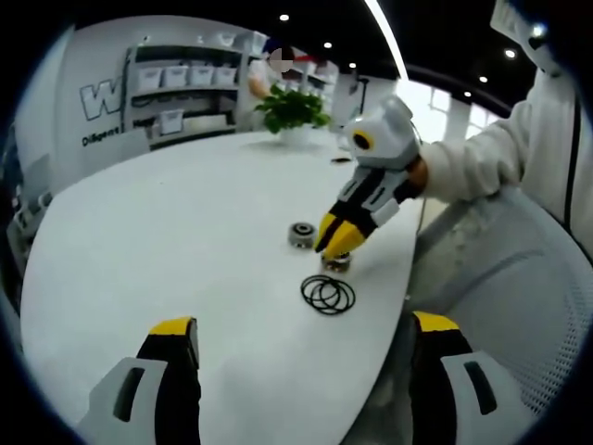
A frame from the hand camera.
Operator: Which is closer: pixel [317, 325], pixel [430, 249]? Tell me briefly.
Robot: Looks like pixel [317, 325].
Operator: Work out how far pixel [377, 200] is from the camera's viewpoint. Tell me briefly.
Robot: It's about 19.9 cm away.
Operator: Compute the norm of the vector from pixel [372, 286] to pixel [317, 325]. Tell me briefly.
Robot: I'd say 9.3 cm.
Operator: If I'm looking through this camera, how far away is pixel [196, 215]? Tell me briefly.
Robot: Roughly 31.9 cm from the viewpoint.
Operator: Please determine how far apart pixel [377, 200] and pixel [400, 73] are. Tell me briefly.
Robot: My estimate is 524.4 cm.
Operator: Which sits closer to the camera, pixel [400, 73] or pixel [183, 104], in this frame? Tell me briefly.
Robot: Pixel [183, 104] is closer to the camera.
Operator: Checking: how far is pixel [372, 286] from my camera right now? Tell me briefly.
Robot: About 23.1 cm.
